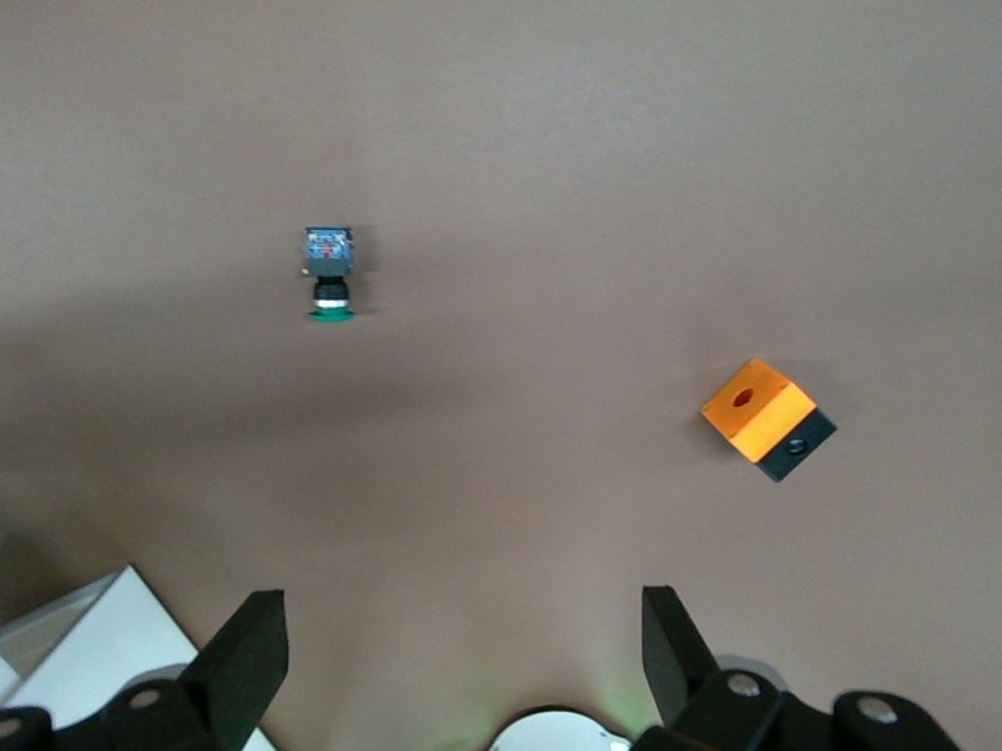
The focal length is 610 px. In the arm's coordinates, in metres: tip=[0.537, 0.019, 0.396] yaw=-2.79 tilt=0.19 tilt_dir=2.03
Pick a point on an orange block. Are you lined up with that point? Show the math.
Orange block: at (760, 406)
Spot straight below the gripper: (477, 310)
Offset right in the picture ≈ 0.241 m
Offset up in the picture ≈ -0.077 m
Picture right, in the arm's axes = (cos(yaw), sin(yaw)) = (cos(-2.79), sin(-2.79)) = (-0.939, -0.344)
Picture up, in the arm's axes = (-sin(yaw), cos(yaw)) = (0.344, -0.939)
Move = offset right × picture right + offset up × picture up = 0.241 × (-0.939, -0.344) + (-0.077) × (0.344, -0.939) = (-0.253, -0.011) m
Target = tip + move = (0.537, 0.019) + (-0.253, -0.011) = (0.284, 0.008) m
Distance to move = √((-0.253)² + (-0.011)²) = 0.253 m
Lined up (within 0.02 m)? 0.253 ≥ 0.02, so no
